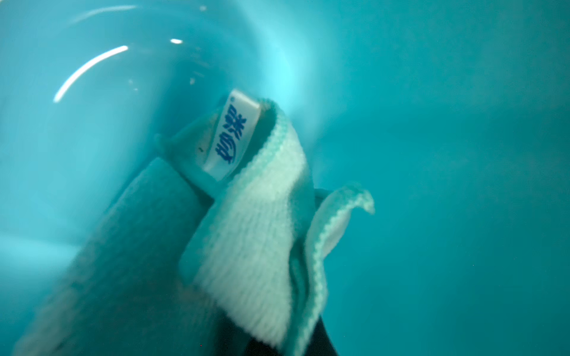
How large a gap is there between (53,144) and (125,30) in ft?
0.165

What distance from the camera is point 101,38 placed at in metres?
0.072

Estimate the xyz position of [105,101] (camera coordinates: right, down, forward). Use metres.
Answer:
(-0.074, -0.028, 0.082)

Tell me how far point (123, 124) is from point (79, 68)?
0.022 m

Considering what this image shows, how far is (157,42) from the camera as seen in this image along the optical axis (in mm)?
83

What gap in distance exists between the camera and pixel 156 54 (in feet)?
0.278

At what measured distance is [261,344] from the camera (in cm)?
6.4

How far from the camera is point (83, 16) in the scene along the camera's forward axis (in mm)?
67

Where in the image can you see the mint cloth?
(256,246)

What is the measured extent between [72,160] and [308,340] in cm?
11.2

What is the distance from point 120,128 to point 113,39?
0.108ft

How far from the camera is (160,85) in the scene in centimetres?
9.1

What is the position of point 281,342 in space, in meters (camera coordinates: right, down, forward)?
(-0.001, 0.049, 0.062)

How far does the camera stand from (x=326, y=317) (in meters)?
0.125

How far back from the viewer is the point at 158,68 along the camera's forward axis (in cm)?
8.8
